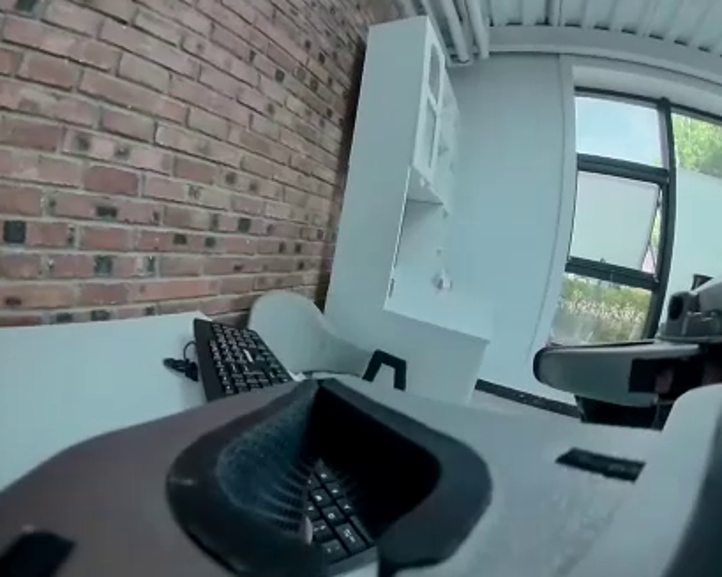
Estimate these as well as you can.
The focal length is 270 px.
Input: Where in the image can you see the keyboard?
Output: x=237, y=355
